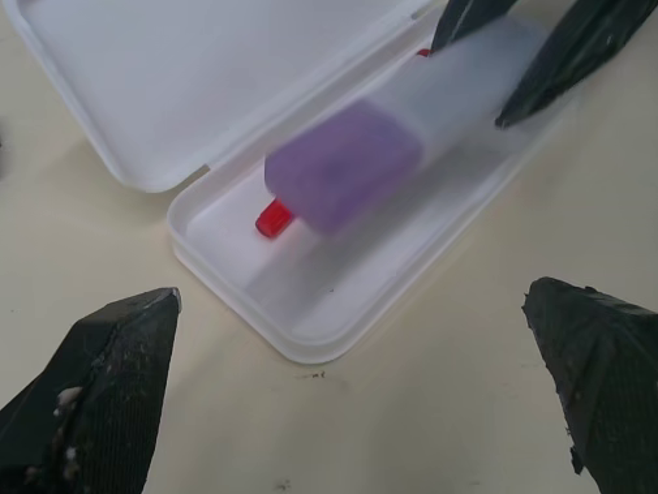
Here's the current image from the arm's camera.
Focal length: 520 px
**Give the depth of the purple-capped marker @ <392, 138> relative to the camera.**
18.1 centimeters.

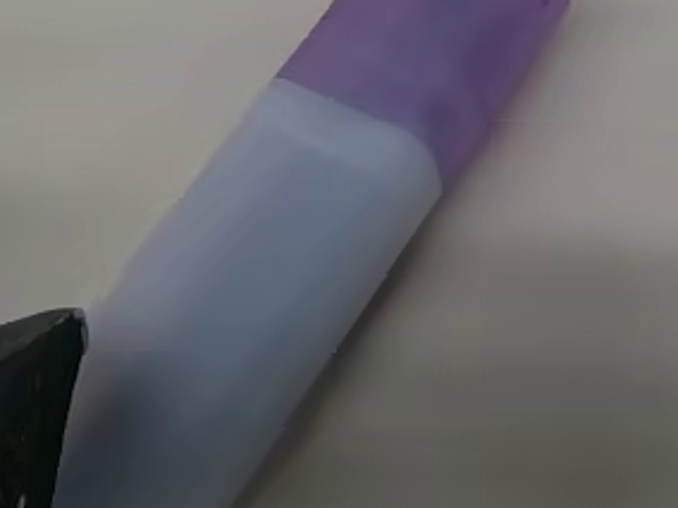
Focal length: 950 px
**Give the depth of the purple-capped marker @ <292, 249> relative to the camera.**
10.9 centimeters.

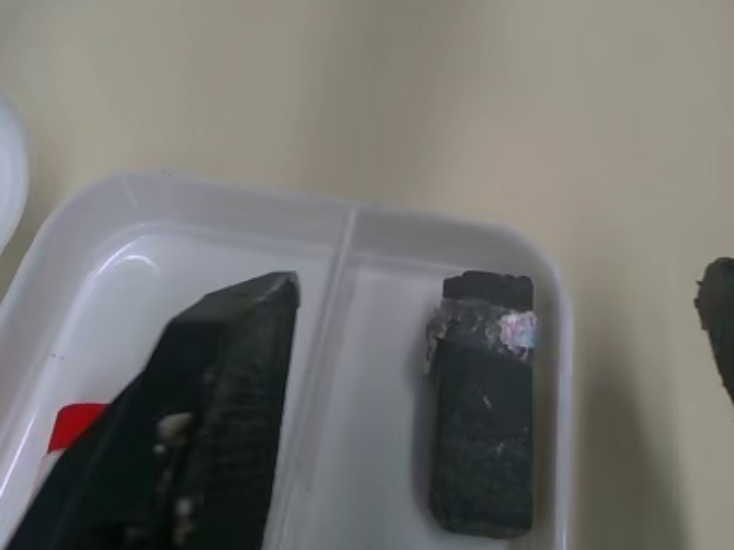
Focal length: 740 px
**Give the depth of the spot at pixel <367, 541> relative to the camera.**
11.7 centimeters.

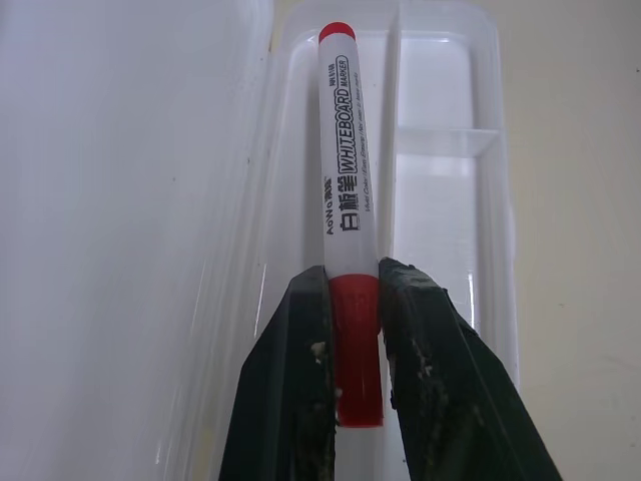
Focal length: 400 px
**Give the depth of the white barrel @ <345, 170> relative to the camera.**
10.6 centimeters.

